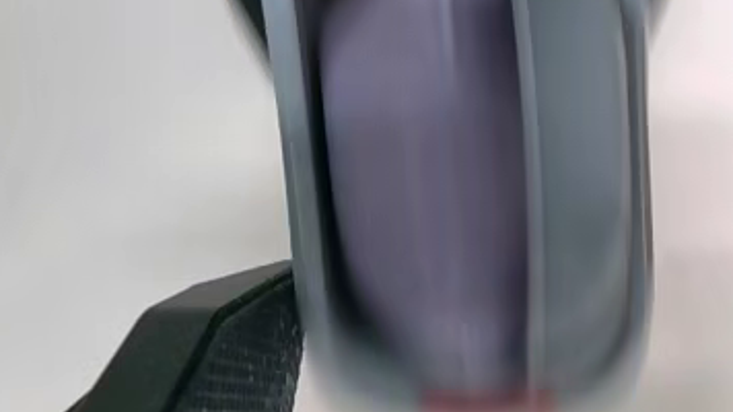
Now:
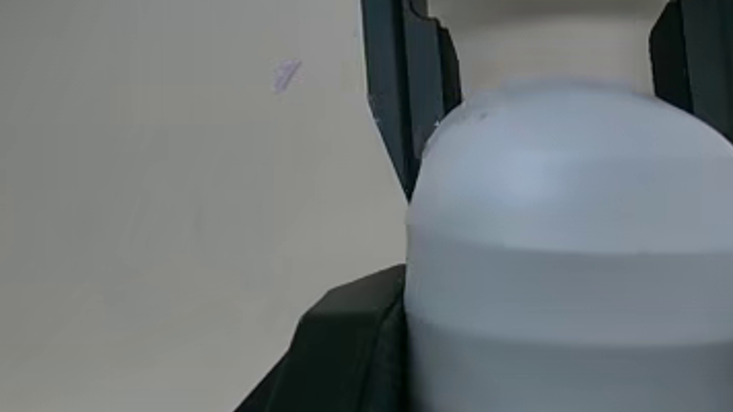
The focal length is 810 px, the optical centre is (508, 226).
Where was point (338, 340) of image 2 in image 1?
on the gripper
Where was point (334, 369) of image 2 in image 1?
on the gripper
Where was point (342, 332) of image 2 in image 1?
on the gripper
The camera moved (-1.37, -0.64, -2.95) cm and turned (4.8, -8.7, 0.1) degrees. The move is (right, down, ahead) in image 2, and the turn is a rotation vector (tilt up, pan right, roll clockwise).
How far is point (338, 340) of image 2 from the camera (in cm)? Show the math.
Match in image 1: it moves with the camera, so can't triangulate
Estimated depth ≈ 7.4 cm
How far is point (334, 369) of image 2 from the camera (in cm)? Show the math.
Match in image 1: it moves with the camera, so can't triangulate
Estimated depth ≈ 7.0 cm
